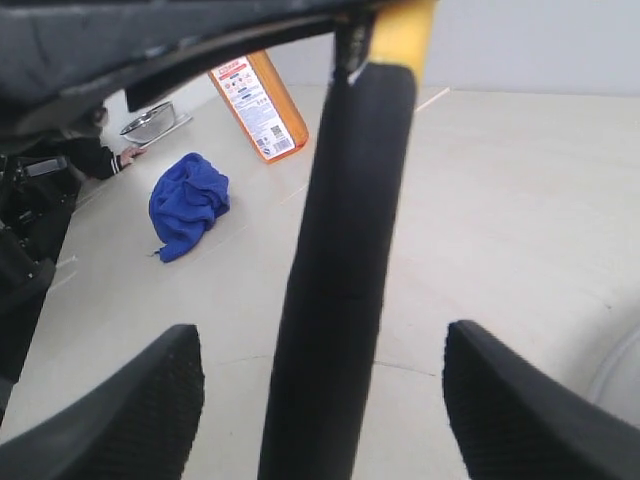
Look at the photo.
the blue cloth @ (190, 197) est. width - 13.8 centimeters
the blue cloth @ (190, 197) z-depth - 74.4 centimeters
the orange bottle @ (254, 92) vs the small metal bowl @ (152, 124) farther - the small metal bowl
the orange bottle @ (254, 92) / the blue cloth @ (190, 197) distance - 20.5 centimeters
